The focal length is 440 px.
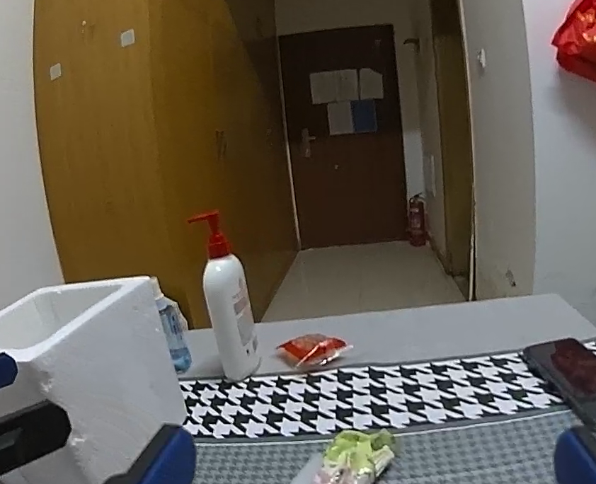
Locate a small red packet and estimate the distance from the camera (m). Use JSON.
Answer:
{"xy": [313, 350], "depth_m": 0.496}

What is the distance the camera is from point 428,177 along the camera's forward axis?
3.49 meters

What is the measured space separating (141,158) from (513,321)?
1386 millimetres

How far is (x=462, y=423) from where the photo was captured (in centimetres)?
35.1

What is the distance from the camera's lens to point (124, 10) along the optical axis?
1.40 metres

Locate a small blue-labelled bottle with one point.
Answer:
(172,329)

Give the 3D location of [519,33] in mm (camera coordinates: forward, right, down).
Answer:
(1186, 686, -723)

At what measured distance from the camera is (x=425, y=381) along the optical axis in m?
0.43

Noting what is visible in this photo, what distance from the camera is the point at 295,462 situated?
0.34 metres

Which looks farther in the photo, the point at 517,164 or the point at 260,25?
the point at 260,25

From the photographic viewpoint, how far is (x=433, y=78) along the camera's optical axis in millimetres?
2795

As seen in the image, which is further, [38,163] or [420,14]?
[420,14]

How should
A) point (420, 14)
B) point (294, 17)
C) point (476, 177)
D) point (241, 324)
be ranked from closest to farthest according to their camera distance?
1. point (241, 324)
2. point (476, 177)
3. point (420, 14)
4. point (294, 17)

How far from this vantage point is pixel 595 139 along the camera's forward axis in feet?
3.80

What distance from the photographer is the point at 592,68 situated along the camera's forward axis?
1055 millimetres

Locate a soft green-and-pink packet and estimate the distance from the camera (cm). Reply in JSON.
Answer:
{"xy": [350, 474], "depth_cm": 27.9}

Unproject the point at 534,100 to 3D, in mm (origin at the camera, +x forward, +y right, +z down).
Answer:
(1174, 717, -474)

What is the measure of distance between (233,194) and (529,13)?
66.96 inches

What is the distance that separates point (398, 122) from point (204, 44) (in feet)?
7.41

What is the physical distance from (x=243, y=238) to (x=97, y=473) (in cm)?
218.7
